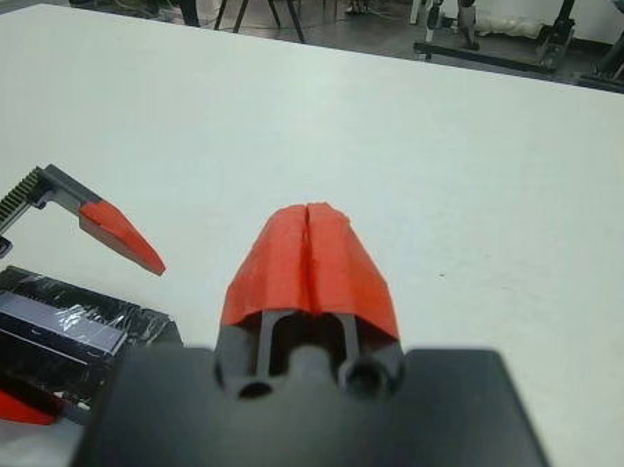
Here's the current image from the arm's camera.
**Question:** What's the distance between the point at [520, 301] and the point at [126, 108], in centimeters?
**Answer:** That's roughly 41.6 centimeters.

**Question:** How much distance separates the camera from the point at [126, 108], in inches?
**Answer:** Estimated at 17.5 inches.

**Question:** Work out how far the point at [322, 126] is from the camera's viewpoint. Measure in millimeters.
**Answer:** That's 421 millimeters.

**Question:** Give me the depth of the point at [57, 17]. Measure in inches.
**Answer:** The camera is 29.4 inches from the point at [57, 17].

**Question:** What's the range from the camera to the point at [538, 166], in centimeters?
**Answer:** About 36.8 centimeters from the camera.

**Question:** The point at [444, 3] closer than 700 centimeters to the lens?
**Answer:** Yes

